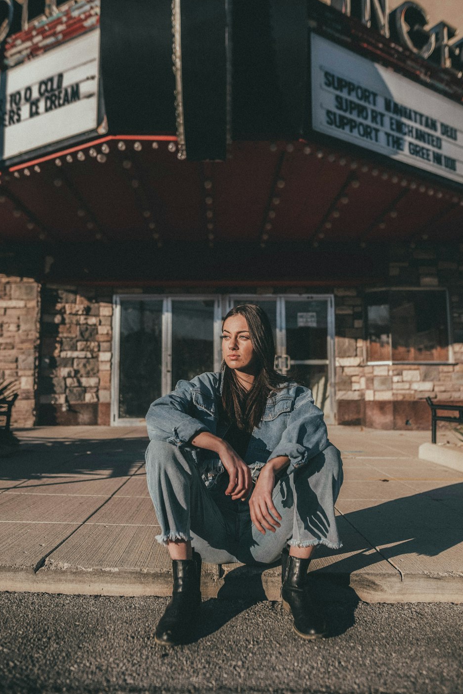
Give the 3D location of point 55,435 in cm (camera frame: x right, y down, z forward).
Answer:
(-311, 157, 777)

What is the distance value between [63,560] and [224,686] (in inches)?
48.2

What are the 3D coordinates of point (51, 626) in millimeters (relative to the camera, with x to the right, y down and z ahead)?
(-784, 1216, 1939)

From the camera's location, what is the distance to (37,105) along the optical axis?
20.1 ft

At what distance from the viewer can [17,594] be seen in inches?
87.9

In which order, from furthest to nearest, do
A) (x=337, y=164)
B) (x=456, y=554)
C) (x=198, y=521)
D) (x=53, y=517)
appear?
(x=337, y=164) → (x=53, y=517) → (x=456, y=554) → (x=198, y=521)

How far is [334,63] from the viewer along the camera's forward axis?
230 inches

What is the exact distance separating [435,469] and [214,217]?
5.41 meters

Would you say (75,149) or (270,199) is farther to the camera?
(270,199)

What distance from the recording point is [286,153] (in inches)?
231

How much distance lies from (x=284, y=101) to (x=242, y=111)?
522 millimetres

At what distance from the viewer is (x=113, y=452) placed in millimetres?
6244

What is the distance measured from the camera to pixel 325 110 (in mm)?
5727

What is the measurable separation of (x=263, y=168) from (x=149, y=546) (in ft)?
17.2

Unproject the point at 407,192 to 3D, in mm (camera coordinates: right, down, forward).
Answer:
(2844, -2498, 7023)

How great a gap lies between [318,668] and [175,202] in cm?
678

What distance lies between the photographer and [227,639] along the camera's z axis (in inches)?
73.2

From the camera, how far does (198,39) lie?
4832 mm

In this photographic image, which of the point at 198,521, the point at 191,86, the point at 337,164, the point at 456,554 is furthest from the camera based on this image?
the point at 337,164

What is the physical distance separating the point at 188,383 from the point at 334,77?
217 inches

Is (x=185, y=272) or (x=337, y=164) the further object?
(x=185, y=272)

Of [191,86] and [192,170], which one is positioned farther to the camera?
[192,170]

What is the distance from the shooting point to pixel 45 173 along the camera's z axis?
6.33 metres
